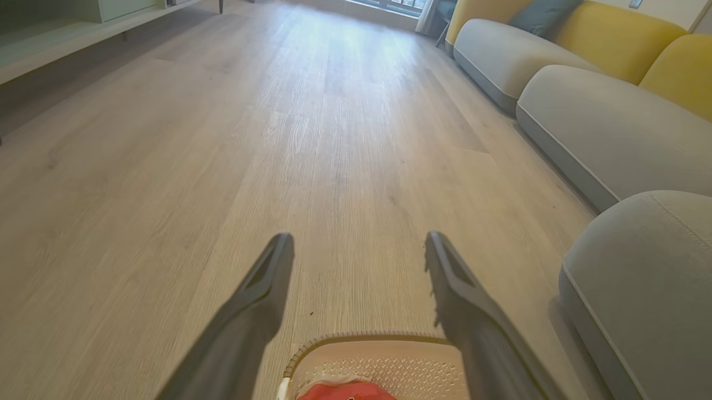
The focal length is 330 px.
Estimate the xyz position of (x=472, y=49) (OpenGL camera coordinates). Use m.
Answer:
(0.838, 1.089, -2.343)

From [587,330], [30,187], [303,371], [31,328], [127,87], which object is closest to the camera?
[303,371]

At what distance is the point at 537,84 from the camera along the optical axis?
5.187 ft

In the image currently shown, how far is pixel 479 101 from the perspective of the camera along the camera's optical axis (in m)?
1.992

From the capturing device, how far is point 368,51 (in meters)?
2.376

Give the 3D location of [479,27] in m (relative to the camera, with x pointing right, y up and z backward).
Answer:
(0.901, 1.271, -2.371)

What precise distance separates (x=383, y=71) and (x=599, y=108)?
4.059ft

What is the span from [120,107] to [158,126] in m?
0.166

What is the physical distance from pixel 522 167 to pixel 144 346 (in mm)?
1385

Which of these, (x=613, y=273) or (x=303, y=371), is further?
(x=613, y=273)

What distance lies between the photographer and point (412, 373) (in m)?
0.493

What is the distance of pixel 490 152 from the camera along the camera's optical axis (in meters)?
1.411

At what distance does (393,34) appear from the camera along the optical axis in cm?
313.5

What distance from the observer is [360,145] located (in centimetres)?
121.7

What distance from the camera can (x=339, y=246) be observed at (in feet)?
2.585

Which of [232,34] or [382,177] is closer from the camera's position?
[382,177]

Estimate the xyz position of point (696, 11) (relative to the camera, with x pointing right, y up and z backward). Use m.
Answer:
(1.951, 1.088, -1.715)

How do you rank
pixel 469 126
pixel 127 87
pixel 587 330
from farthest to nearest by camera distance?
pixel 469 126, pixel 127 87, pixel 587 330

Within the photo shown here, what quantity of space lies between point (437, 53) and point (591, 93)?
183.1 cm

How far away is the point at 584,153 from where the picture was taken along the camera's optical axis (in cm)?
121.3

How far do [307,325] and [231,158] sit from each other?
0.585 meters

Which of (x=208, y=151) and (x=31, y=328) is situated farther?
(x=208, y=151)

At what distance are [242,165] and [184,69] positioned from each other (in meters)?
0.786
